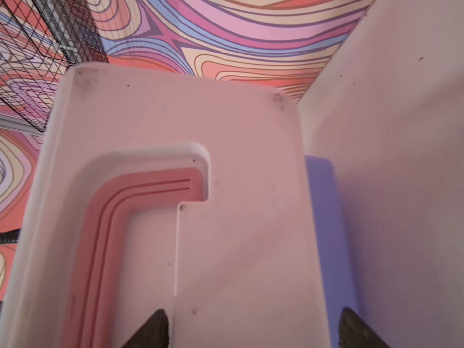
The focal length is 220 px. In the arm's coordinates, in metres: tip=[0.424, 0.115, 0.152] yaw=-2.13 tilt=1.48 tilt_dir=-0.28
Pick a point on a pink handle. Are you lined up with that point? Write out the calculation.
Pink handle: at (98, 244)
Spot straight below the gripper: (246, 320)
Gap right in the image ≈ -0.009 m
Gap up in the image ≈ 0.028 m
Image right, in the arm's axes = (cos(yaw), sin(yaw)) = (cos(-2.13), sin(-2.13)) = (-0.531, -0.848)
Image up, in the arm's axes = (-sin(yaw), cos(yaw)) = (0.848, -0.531)
Move = gap right × image right + gap up × image up = -0.009 × (-0.531, -0.848) + 0.028 × (0.848, -0.531) = (0.029, -0.007) m
Target = tip + move = (0.424, 0.115) + (0.029, -0.007) = (0.453, 0.108) m
Length of the move = √(0.029² + (-0.007)²) = 0.030 m
Lined up (within 0.02 m)? 0.030 ≥ 0.02, so no
